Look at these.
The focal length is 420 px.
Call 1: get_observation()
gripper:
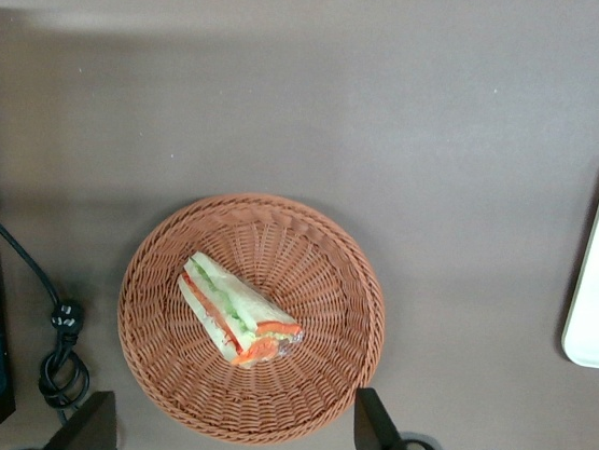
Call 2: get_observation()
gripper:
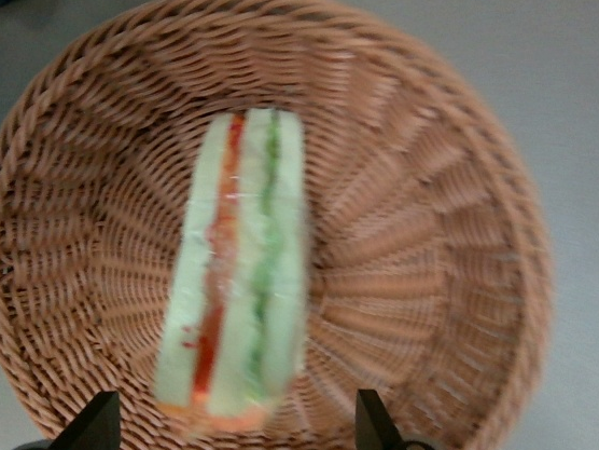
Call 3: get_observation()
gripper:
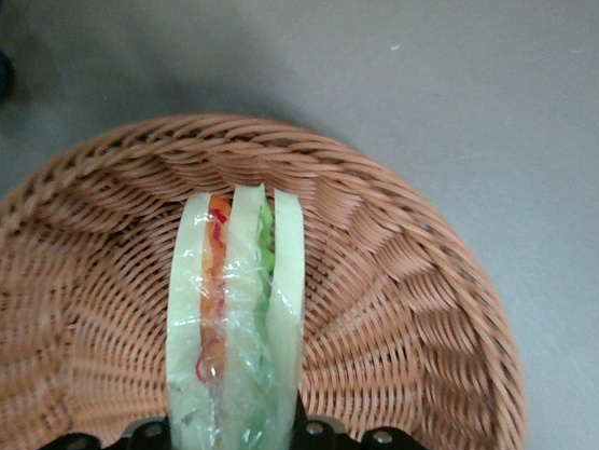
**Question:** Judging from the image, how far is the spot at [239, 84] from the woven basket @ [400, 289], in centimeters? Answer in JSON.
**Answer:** {"estimate_cm": 14.5}

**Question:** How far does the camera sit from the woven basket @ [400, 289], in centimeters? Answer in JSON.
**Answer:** {"estimate_cm": 22.2}

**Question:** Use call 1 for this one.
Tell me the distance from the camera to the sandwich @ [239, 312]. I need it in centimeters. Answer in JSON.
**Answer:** {"estimate_cm": 42.8}

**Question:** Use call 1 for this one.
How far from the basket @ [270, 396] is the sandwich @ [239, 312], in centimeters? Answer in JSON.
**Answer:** {"estimate_cm": 13.0}

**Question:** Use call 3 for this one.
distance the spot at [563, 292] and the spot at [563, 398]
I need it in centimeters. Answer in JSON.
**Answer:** {"estimate_cm": 6.4}

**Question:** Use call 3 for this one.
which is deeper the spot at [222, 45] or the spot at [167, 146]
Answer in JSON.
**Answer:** {"estimate": "spot at [222, 45]"}

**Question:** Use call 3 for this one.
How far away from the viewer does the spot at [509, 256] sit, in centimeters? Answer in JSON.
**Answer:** {"estimate_cm": 23.9}

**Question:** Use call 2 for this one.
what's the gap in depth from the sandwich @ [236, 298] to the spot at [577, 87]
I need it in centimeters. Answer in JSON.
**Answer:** {"estimate_cm": 4.7}

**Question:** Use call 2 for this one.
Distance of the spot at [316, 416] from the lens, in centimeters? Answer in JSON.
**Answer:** {"estimate_cm": 25.0}

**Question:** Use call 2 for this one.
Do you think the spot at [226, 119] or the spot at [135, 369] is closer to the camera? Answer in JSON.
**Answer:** {"estimate": "spot at [226, 119]"}

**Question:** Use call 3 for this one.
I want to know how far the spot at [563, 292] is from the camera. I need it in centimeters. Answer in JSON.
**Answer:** {"estimate_cm": 23.9}

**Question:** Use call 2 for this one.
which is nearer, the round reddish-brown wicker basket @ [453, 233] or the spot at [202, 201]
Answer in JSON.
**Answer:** {"estimate": "spot at [202, 201]"}

